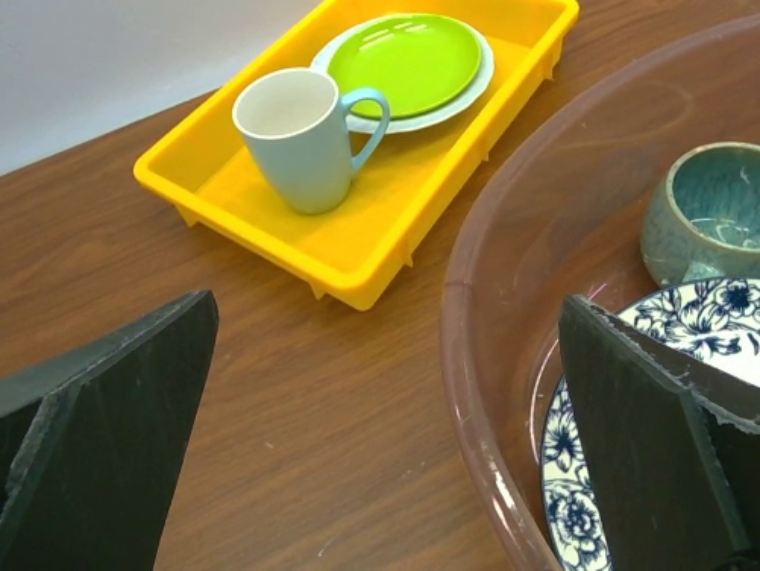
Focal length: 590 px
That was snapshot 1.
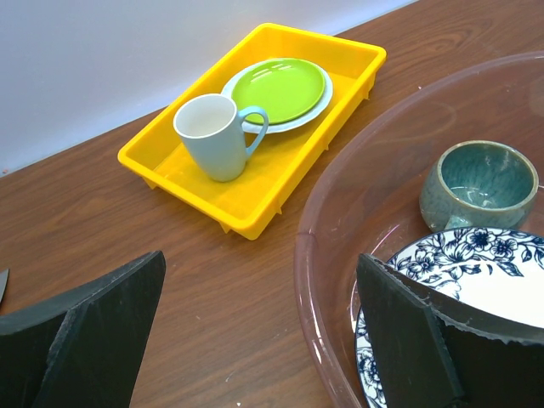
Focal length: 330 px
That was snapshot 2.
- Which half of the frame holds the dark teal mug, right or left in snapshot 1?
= right
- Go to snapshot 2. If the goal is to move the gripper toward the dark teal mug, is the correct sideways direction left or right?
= right
